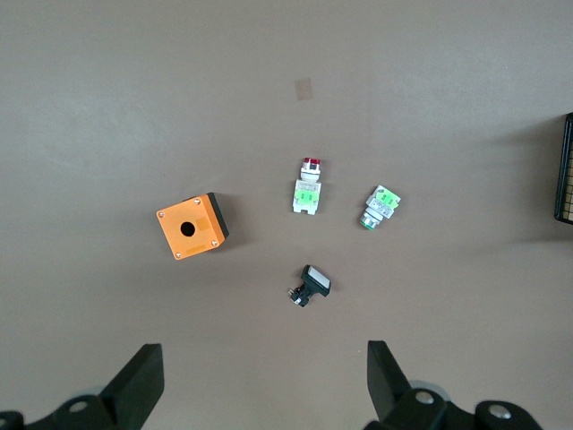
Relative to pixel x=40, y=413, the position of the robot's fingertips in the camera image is higher.
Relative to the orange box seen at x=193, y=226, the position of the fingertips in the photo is lower.
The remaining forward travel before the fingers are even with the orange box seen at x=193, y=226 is 13.6 inches.
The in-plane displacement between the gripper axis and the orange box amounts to 5.1 inches to the left and 0.8 inches up.
